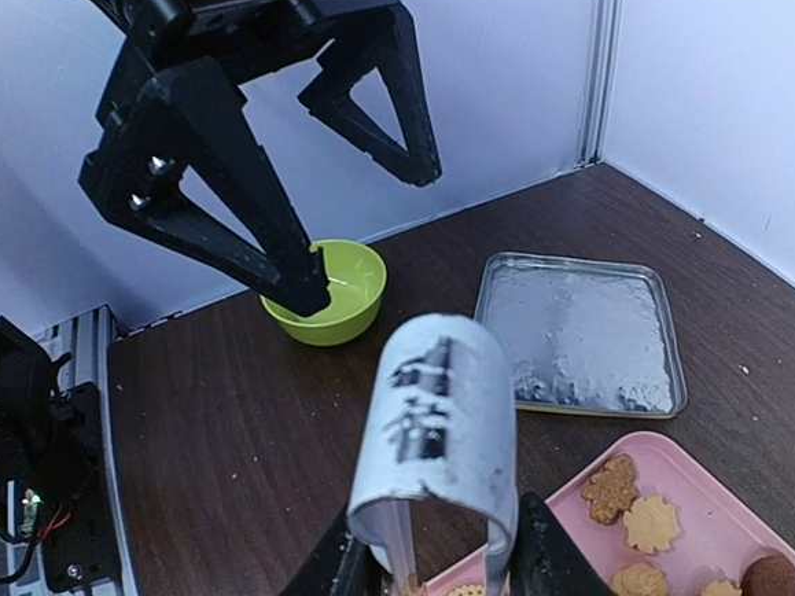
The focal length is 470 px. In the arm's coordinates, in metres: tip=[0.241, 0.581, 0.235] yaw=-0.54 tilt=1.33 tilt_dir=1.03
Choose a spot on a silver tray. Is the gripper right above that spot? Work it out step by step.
Silver tray: at (585, 331)
Going straight down, the gripper lands at: (445, 512)
Offset right in the picture: about 0.129 m
Offset up in the picture: about 0.248 m
Picture right, in the arm's axes = (cos(yaw), sin(yaw)) = (cos(-0.54), sin(-0.54)) = (0.858, -0.514)
Picture up, in the arm's axes = (-sin(yaw), cos(yaw)) = (0.514, 0.858)
Move = offset right * picture right + offset up * picture up = 0.129 * (0.858, -0.514) + 0.248 * (0.514, 0.858) = (0.238, 0.146) m
Goal = tip + move = (0.241, 0.581) + (0.238, 0.146) = (0.479, 0.727) m
Distance to move = sqrt(0.238^2 + 0.146^2) = 0.279 m
Lined up (within 0.02 m)? 0.279 >= 0.02, so no
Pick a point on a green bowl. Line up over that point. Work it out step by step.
Green bowl: at (356, 267)
Going straight down, the gripper lands at: (445, 512)
Offset right in the picture: about -0.083 m
Offset up in the picture: about 0.306 m
Picture right, in the arm's axes = (cos(yaw), sin(yaw)) = (cos(-0.54), sin(-0.54)) = (0.858, -0.514)
Picture up, in the arm's axes = (-sin(yaw), cos(yaw)) = (0.514, 0.858)
Move = offset right * picture right + offset up * picture up = -0.083 * (0.858, -0.514) + 0.306 * (0.514, 0.858) = (0.086, 0.305) m
Goal = tip + move = (0.241, 0.581) + (0.086, 0.305) = (0.327, 0.886) m
Distance to move = sqrt(0.086^2 + 0.305^2) = 0.317 m
Lined up before the move (within 0.02 m)? 0.317 >= 0.02, so no
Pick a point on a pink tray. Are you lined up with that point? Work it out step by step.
Pink tray: at (725, 537)
Going straight down, the gripper lands at: (445, 512)
Offset right in the picture: about 0.197 m
Offset up in the picture: about 0.039 m (measured in the arm's xy plane; from this camera angle, the point appears below the landing spot)
Picture right, in the arm's axes = (cos(yaw), sin(yaw)) = (cos(-0.54), sin(-0.54)) = (0.858, -0.514)
Picture up, in the arm's axes = (-sin(yaw), cos(yaw)) = (0.514, 0.858)
Move = offset right * picture right + offset up * picture up = 0.197 * (0.858, -0.514) + 0.039 * (0.514, 0.858) = (0.189, -0.068) m
Goal = tip + move = (0.241, 0.581) + (0.189, -0.068) = (0.430, 0.513) m
Distance to move = sqrt(0.189^2 + (-0.068)^2) = 0.201 m
Lined up (within 0.02 m)? 0.201 >= 0.02, so no
